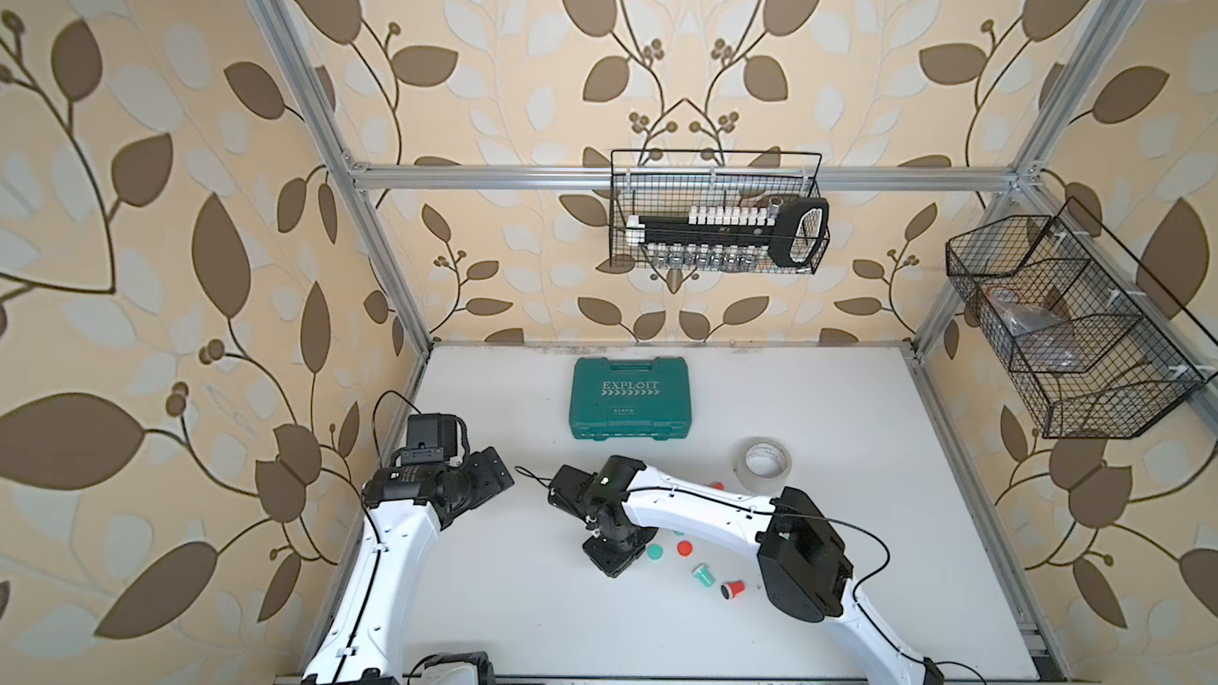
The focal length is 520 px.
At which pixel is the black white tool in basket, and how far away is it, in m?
(790, 230), 0.853 m
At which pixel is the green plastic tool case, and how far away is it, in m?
(651, 399), 1.074 m
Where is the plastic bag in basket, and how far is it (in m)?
(1046, 341), 0.715 m
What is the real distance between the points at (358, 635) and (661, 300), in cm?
89.2
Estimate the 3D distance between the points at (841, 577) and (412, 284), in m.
1.01
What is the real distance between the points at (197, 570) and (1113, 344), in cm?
125.1
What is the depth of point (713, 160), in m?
0.92
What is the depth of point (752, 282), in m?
1.14
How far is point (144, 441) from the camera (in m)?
0.58
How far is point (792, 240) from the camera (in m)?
0.86
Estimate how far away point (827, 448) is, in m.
1.02
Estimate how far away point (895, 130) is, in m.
0.88
